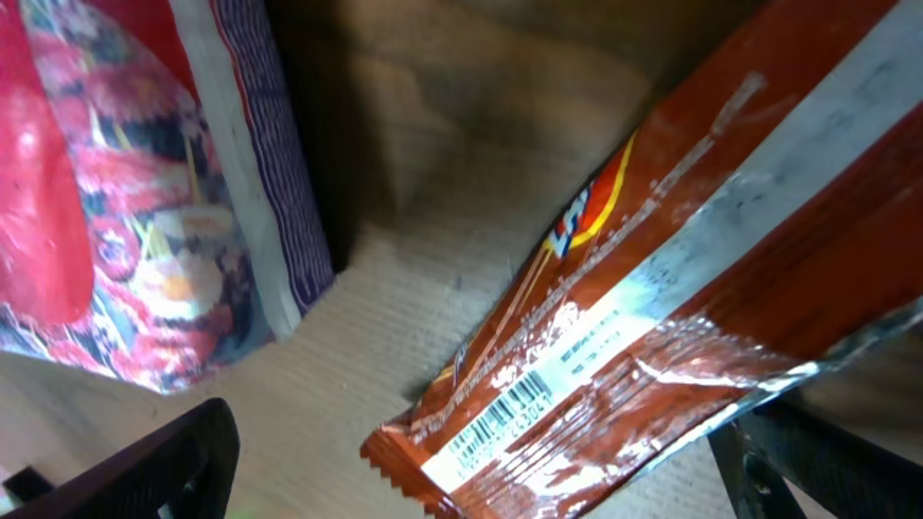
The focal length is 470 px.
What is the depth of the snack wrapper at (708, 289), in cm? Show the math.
Real span ≈ 4.8 cm
Opposite edges: (589, 181), (805, 377)
Span in pixels = √((805 - 589)² + (377 - 181)²) = 292 px
Distance = focal length × real span / span in pixels = 470 × 4.8 / 292 = 7.7 cm
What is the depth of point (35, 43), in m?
0.069
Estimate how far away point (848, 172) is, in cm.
6.4
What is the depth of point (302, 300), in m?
0.112
